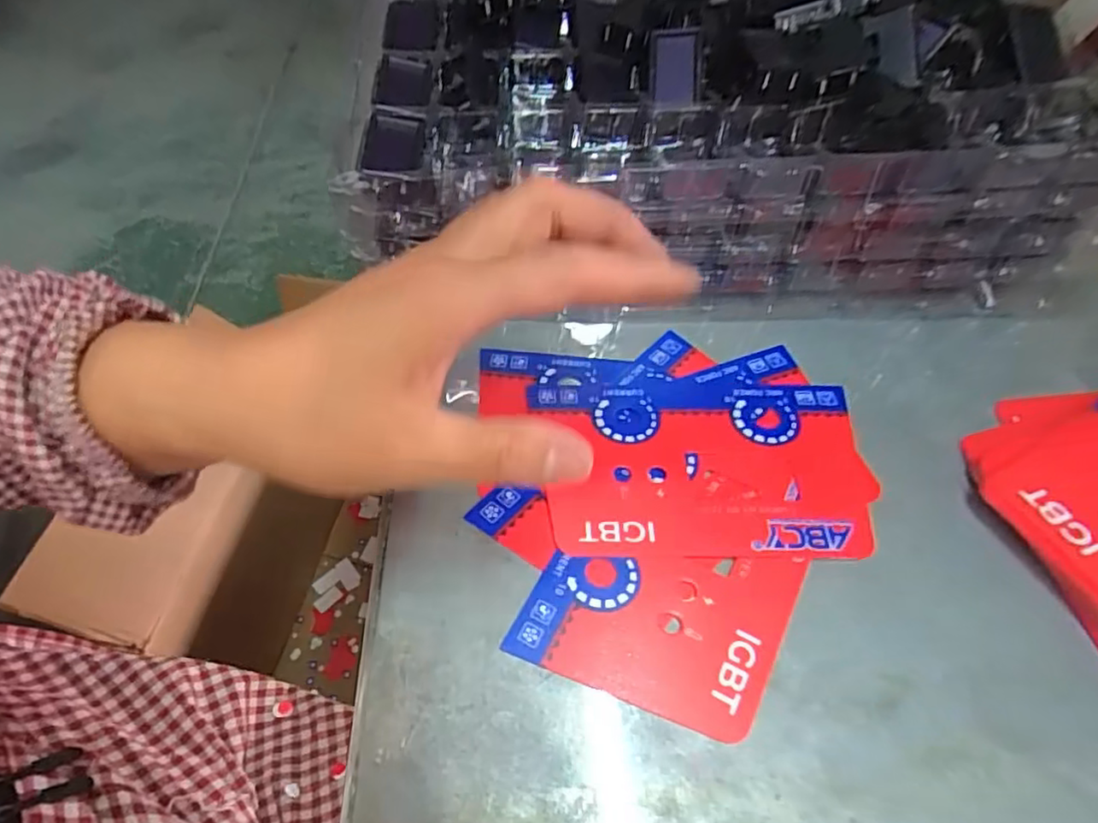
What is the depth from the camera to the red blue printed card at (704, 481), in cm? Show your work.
Edge pixels: (544, 494), (877, 499)
Physical size parallel to the image plane ≈ 14.3 cm
Size in pixels = √((877 − 544)² + (499 − 494)²) = 333 px
Focal length ≈ 640 px
Distance = focal length × physical size ÷ size in pixels = 640 × 14.3 ÷ 333 = 27.5 cm
